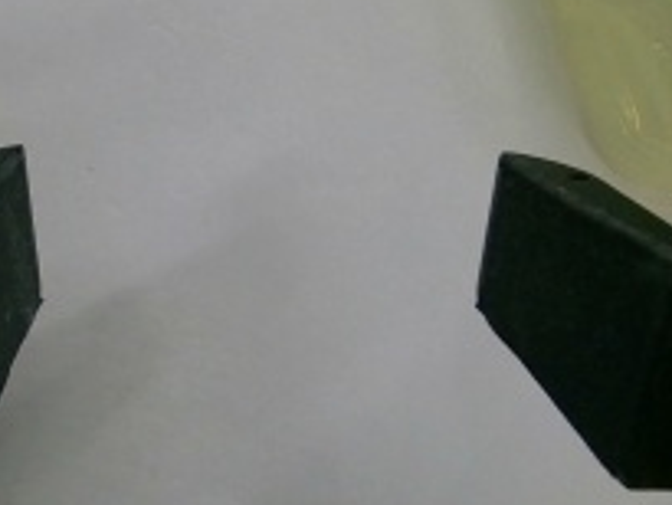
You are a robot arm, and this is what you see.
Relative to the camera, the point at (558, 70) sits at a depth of 0.246 m.
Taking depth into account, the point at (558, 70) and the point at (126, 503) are 0.196 m apart.
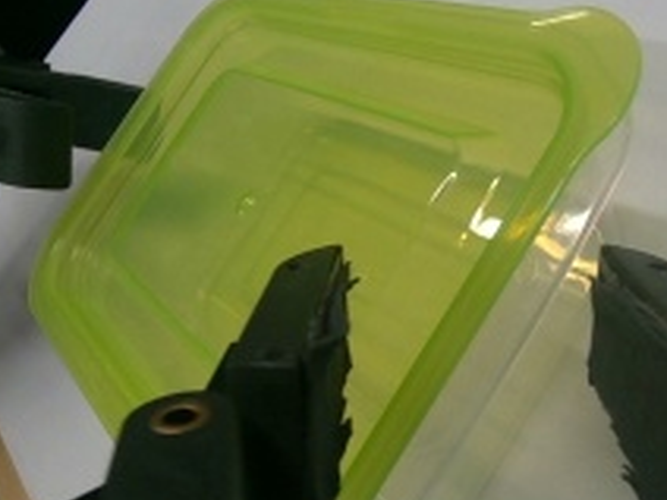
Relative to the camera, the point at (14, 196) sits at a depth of 0.390 m.
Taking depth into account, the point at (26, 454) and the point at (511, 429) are 0.201 m apart.
